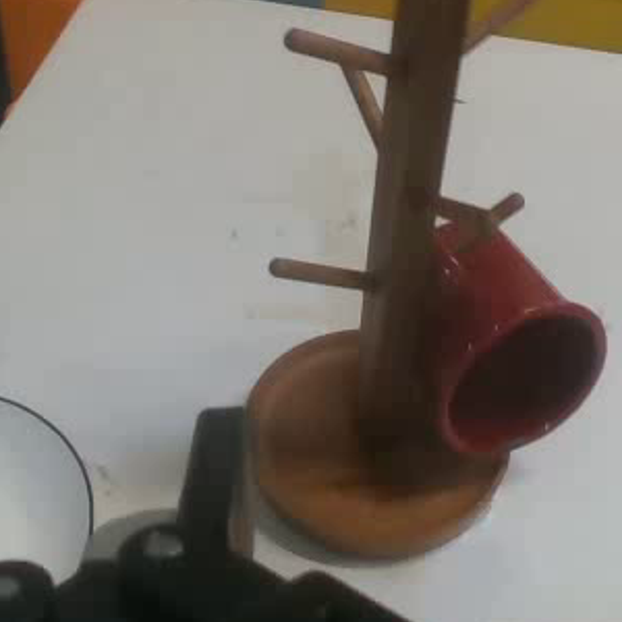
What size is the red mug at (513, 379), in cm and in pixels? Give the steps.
Actual span ≈ 10.2 cm
Edge pixels: (508, 449), (524, 257)
Span in pixels = √((524 - 508)² + (449 - 257)²) = 193 px
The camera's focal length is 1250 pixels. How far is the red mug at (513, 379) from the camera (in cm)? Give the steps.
Depth = focal length · actual span / span in pixels = 1250 · 10.2 / 193 = 66.1 cm
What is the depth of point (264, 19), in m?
1.02
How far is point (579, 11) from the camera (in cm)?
127.8
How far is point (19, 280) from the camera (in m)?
0.79
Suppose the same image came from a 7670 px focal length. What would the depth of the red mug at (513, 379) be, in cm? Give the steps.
Depth = focal length · actual span / span in pixels = 7670 · 10.2 / 193 = 405.4 cm
